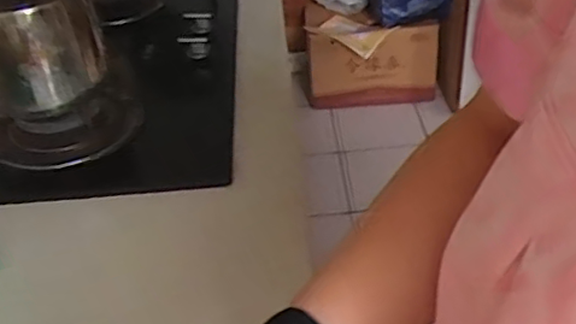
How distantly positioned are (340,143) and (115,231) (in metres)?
1.624

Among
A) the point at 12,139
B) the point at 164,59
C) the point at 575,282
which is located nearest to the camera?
the point at 575,282

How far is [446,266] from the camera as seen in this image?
27.8 cm

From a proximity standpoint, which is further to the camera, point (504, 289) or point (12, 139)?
point (12, 139)

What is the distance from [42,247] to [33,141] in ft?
0.614

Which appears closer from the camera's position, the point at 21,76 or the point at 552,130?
the point at 552,130

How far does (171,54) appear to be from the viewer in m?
1.193

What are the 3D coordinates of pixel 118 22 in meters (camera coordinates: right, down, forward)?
(-0.292, -0.242, 1.192)

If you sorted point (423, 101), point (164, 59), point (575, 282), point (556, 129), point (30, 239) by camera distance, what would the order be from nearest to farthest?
point (575, 282) → point (556, 129) → point (30, 239) → point (164, 59) → point (423, 101)

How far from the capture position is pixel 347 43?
7.400 ft

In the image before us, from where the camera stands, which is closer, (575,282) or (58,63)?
(575,282)

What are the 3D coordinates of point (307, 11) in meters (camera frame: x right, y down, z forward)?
(0.068, -0.506, 2.292)

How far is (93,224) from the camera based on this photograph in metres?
0.785

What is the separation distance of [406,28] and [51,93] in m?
1.598

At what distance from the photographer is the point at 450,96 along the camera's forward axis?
2292 millimetres

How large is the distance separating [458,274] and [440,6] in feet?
6.738

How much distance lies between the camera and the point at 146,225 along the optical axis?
0.785 meters

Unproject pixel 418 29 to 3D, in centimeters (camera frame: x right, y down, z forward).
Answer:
(43.3, -43.8, 223.9)

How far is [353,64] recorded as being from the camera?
227.9 centimetres

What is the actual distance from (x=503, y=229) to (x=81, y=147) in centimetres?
74.8

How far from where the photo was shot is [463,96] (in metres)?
2.218

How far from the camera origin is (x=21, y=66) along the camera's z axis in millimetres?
790

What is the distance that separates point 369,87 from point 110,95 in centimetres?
150.7
